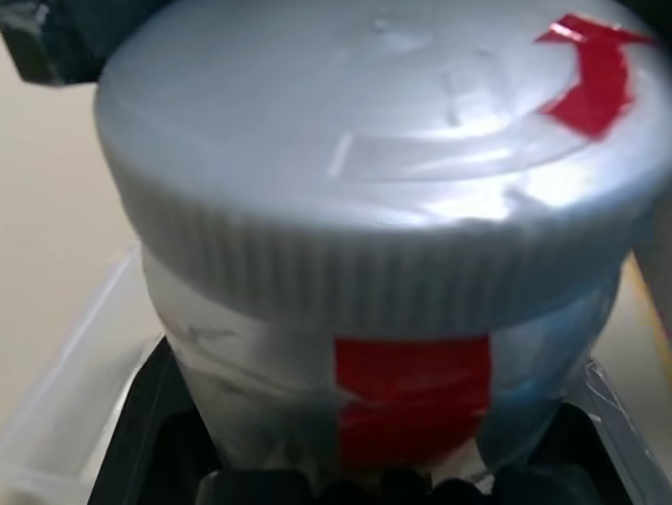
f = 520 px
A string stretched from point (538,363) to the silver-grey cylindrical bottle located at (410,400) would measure 1.6 centimeters.
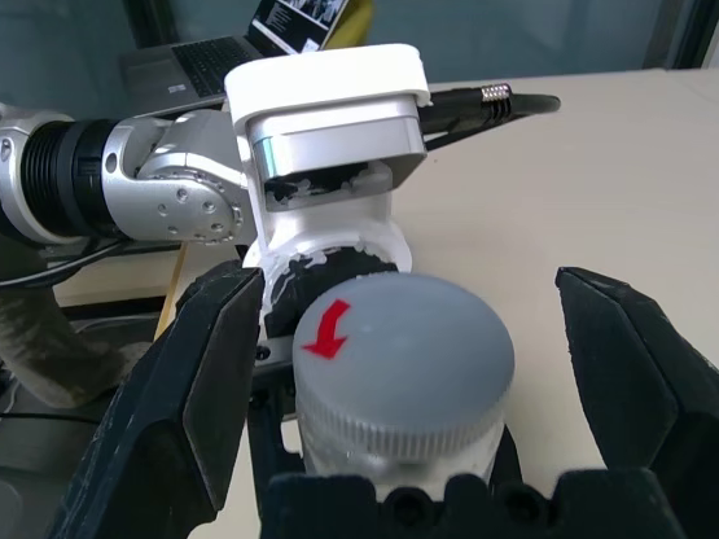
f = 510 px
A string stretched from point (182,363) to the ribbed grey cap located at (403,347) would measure 4.8 centimeters.
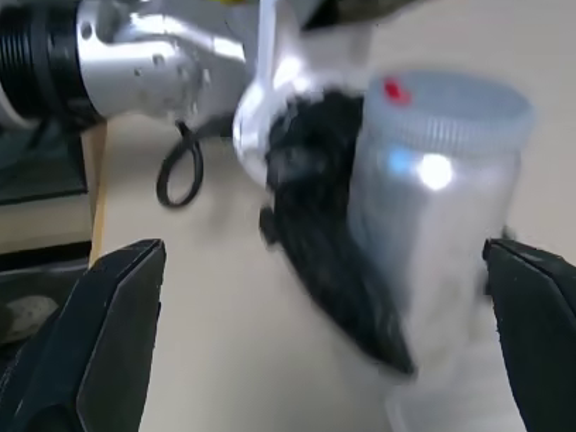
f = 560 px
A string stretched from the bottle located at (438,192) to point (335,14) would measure 8.5 centimeters.
